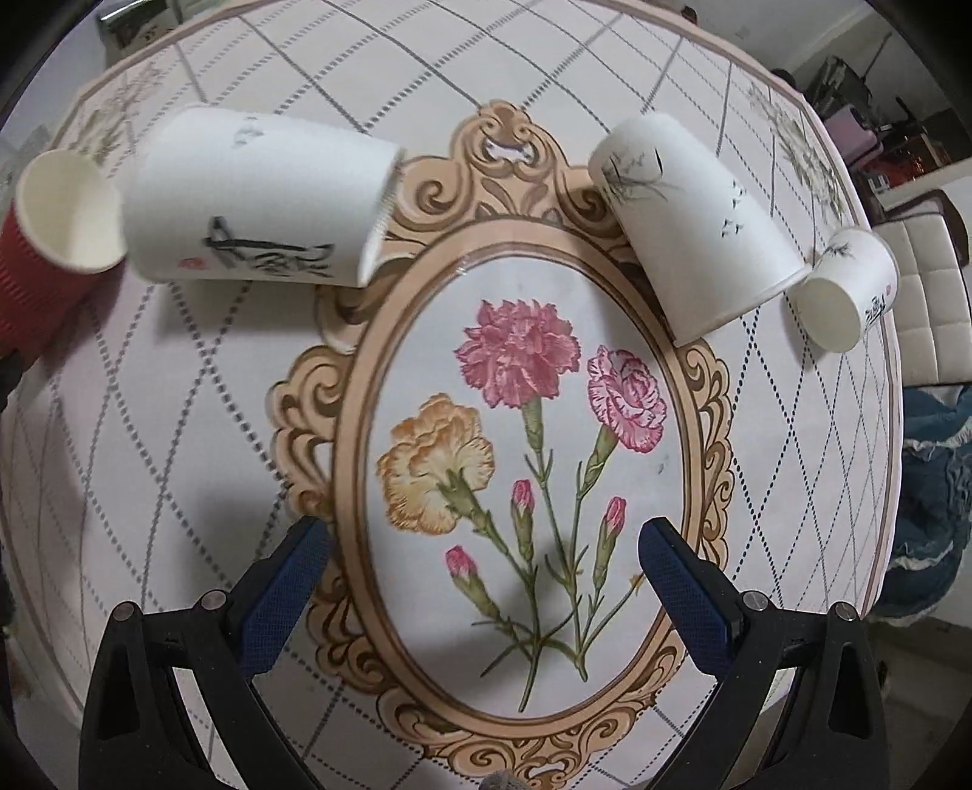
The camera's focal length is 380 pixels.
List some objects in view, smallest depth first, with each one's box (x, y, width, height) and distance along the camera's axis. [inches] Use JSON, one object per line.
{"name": "white paper cup", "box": [123, 106, 279, 181], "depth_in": 2.9}
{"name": "white paper cup", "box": [588, 112, 222, 234], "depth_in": 4.1}

